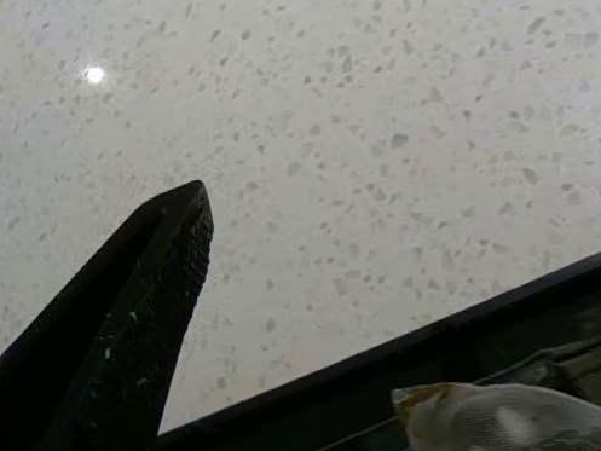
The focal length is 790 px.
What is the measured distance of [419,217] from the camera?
225 mm

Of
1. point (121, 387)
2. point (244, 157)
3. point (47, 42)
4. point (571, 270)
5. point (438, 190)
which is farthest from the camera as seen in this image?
point (47, 42)

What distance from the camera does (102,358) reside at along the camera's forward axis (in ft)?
0.295

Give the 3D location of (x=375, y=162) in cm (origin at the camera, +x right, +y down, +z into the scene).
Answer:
(2.2, -1.8, 23.3)

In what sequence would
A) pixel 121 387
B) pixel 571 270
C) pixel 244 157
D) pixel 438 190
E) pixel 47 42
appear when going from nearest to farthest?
pixel 121 387
pixel 571 270
pixel 438 190
pixel 244 157
pixel 47 42

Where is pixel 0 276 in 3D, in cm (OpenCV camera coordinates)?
(-10.9, 1.9, 31.5)

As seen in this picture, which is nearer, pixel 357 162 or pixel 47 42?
pixel 357 162

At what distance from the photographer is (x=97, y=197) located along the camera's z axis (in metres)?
0.290

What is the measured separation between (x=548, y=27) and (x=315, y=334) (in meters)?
0.112

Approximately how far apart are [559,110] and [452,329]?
6.5cm

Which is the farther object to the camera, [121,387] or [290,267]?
[290,267]

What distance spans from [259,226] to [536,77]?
0.320ft

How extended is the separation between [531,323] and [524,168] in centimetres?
4.3

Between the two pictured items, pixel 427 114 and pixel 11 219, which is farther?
pixel 11 219

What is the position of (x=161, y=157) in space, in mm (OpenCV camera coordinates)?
(-45, -22, 275)

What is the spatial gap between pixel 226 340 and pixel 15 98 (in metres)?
0.127

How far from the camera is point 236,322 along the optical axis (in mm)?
257

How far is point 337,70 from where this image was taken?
24.0 cm

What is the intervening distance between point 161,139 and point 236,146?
31 millimetres

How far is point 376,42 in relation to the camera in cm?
23.3

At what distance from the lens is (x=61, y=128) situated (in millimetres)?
299

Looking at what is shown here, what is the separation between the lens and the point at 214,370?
260mm

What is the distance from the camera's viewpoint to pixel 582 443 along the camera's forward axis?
3.68 inches
